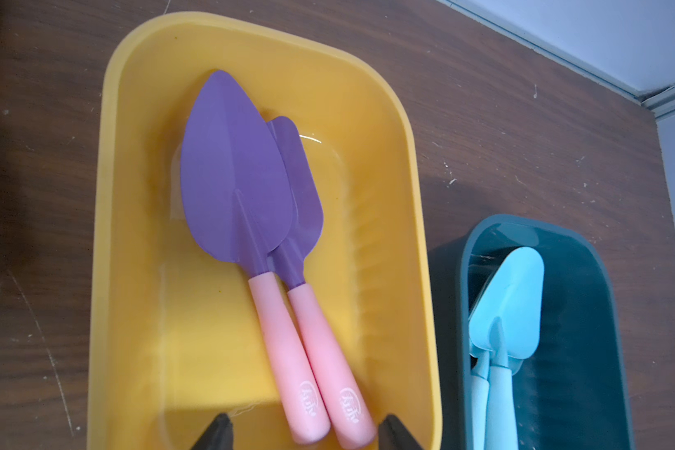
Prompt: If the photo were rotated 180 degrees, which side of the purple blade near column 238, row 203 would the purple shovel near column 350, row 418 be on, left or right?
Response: left

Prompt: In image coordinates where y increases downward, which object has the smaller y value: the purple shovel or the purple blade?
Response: the purple blade

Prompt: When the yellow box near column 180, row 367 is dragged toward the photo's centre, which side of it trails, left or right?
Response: left

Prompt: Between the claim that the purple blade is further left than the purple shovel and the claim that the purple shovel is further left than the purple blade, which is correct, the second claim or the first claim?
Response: the first claim

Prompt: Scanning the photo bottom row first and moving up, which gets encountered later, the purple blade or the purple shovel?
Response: the purple blade

